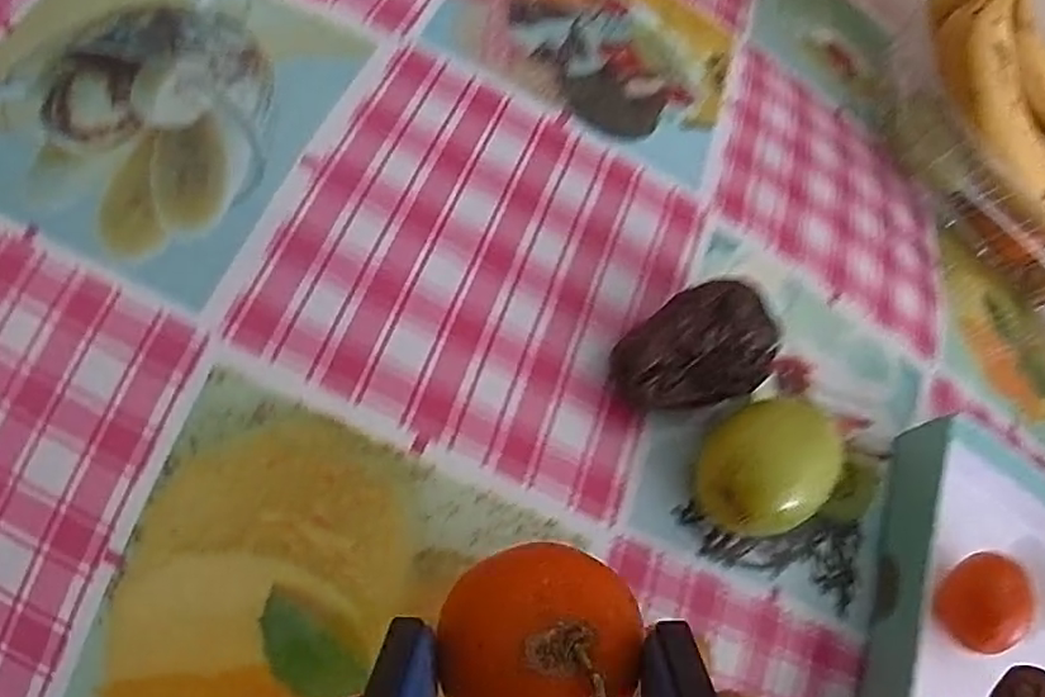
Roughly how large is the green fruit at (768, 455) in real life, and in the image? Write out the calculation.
Real span ~ 3.9 cm
Opposite edges: (768, 399), (768, 535)
Apparent span = 535 - 399 = 136 px
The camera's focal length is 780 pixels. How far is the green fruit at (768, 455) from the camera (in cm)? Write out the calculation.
Depth = focal length * real span / apparent span = 780 * 3.9 / 136 = 22.4 cm
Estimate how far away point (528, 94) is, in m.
0.250
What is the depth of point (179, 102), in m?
0.200
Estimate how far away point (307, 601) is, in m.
0.180
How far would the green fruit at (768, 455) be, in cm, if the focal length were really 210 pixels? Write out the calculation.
Depth = focal length * real span / apparent span = 210 * 3.9 / 136 = 6.0 cm
